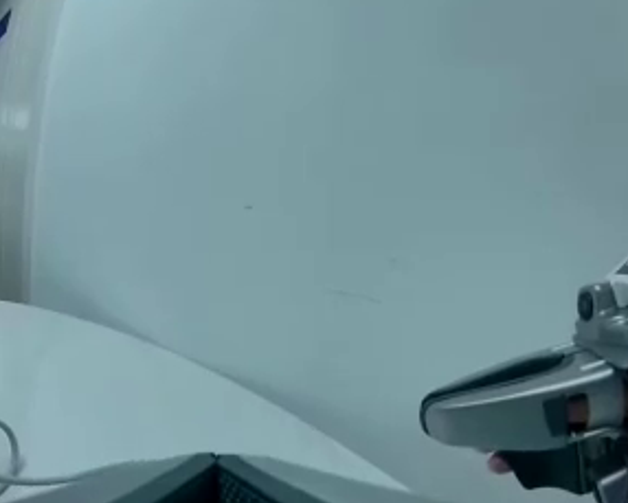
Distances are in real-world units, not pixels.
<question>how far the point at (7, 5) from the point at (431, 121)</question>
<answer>Roughly 161.2 centimetres</answer>
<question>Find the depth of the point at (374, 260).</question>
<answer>Roughly 38.9 centimetres</answer>
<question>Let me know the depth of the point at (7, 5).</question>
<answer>Roughly 81.5 centimetres</answer>
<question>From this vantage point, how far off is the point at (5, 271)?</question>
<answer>Roughly 74.7 centimetres</answer>
